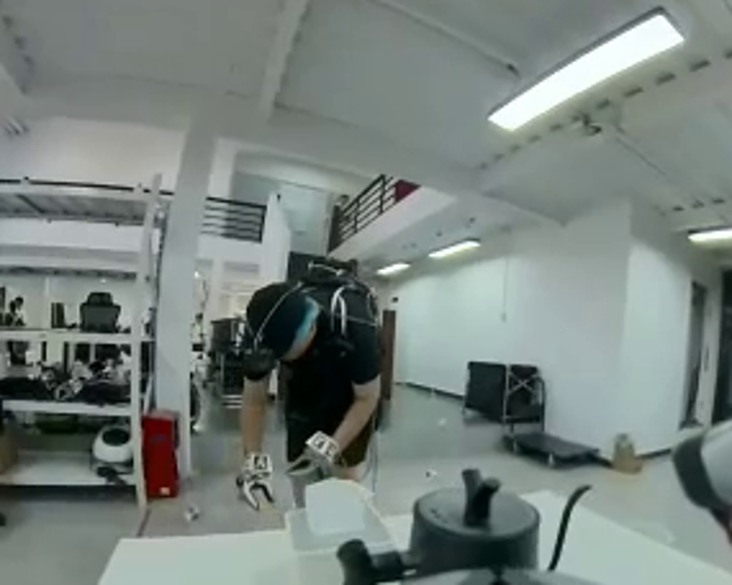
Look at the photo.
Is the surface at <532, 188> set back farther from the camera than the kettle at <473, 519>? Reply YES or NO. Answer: YES
